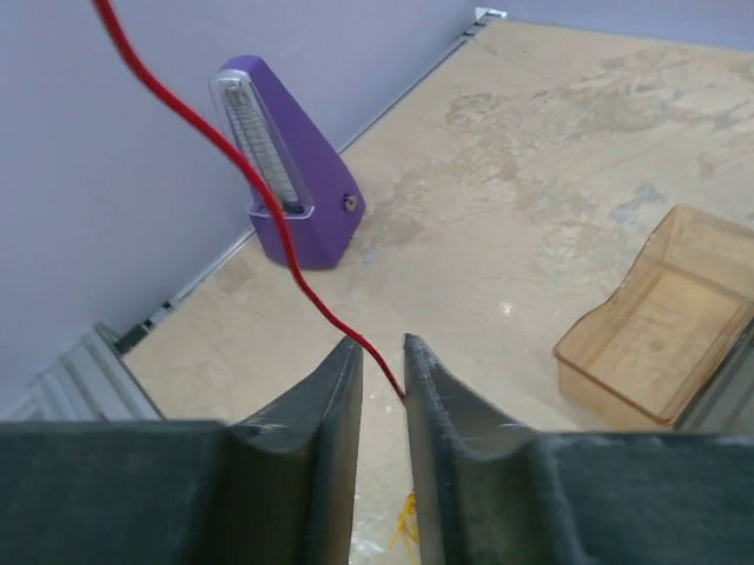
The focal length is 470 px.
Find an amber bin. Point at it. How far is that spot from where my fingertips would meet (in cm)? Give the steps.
Where the fingertips would meet: at (381, 345), depth ≈ 14.9 cm
Amber bin: at (640, 356), depth ≈ 35.5 cm
Ahead = object depth - fingertip depth = 35.5 - 14.9 = 20.6 cm
Right of the fingertips ≈ 19.7 cm
Down from the fingertips ≈ 3.3 cm
Total distance = √(ahead² + right² + down²) = √(20.6² + 19.7² + 3.3²) = 28.7 cm
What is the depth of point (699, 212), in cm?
33.7
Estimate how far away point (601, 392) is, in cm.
29.3
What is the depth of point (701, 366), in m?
0.338
